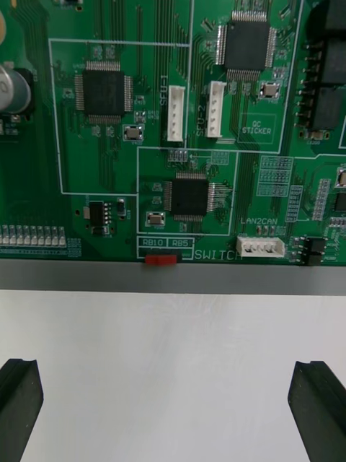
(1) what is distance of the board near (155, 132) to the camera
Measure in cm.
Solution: 7.2 centimetres
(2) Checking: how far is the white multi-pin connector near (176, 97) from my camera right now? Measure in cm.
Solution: 6.8 centimetres
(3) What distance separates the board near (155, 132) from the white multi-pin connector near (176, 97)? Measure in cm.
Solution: 1.0 centimetres
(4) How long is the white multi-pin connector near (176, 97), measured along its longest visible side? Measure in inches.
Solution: 0.5 inches
